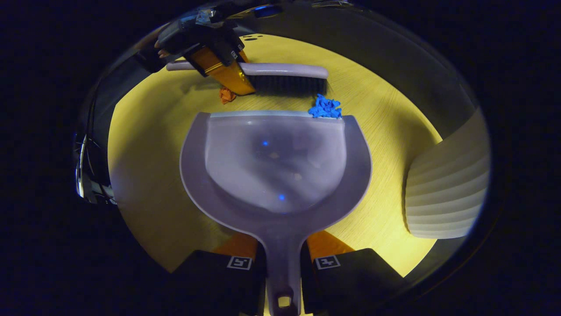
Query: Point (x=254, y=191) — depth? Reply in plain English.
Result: It's roughly 15.8 centimeters from the lens.
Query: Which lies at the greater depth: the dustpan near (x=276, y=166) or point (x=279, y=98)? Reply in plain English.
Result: Probably point (x=279, y=98).
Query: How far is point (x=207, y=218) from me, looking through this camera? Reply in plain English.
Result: 15.4 centimeters or so.
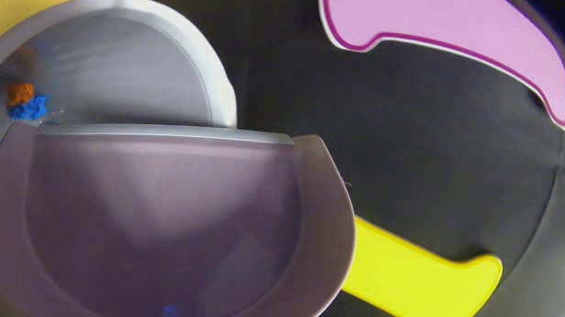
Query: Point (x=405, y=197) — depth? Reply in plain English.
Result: It's roughly 31.9 centimeters from the lens.
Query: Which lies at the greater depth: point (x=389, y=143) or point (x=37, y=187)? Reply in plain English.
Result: Probably point (x=389, y=143).
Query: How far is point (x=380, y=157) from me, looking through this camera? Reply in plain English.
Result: 32.7 centimeters or so.
